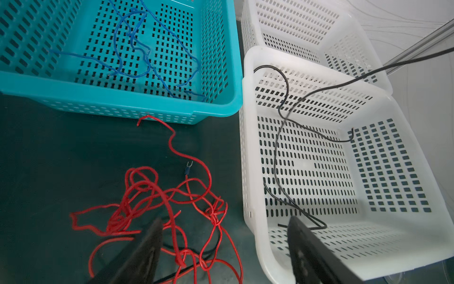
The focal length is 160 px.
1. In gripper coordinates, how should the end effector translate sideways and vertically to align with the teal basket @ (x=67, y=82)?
5.0 in left; 2.6 in up
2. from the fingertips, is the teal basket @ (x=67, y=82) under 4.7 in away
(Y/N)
N
